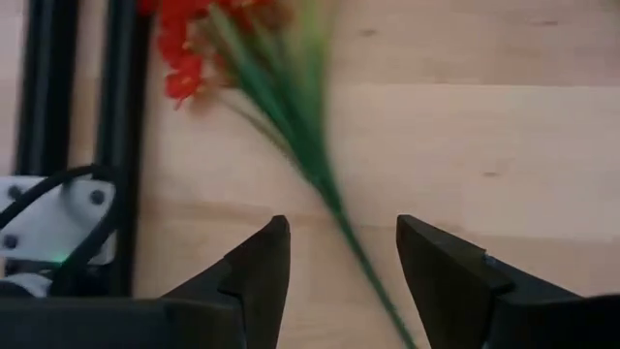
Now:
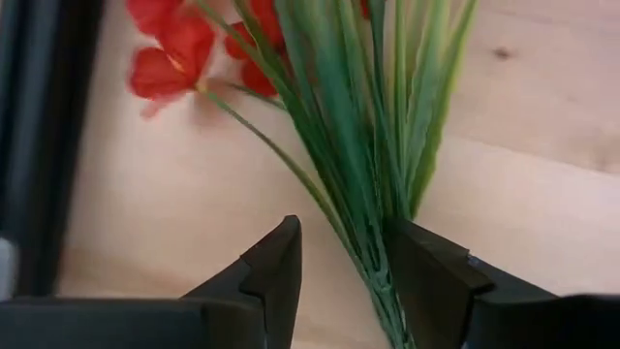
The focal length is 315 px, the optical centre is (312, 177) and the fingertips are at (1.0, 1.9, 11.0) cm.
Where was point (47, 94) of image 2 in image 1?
[128, 96]
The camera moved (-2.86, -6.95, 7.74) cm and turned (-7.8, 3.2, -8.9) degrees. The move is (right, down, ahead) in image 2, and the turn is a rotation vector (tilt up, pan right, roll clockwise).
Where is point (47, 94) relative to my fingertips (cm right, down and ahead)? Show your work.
In image 1: (128, 96)
Lens distortion: small
Corrected for the turn = (128, 96) rotated by (7.8, -3.2, 8.9) degrees = (113, 12)
Shift in y = 12 − 94 = -82 px
Pixels from centre = 12 − 177 = -165 px
Depth = (focal length × move down − pixels from centre × move ahead) ÷ shift = (315 × (-6.95) − (-165) × 7.74) ÷ (-82) = (-2189.25 − (-1277.1)) ÷ (-82) = -912.15 ÷ (-82) = 11.1 cm
Right of the camera ≈ -9.5 cm
Down from the camera ≈ -3.0 cm
Offset = (right, down, depth) − fingertips = (-9.5, -3.0, 11.1) − (1.0, 1.9, 11.0) = (-10.5, -4.9, 0.1) cm
Is that point where the fingertips would close? no
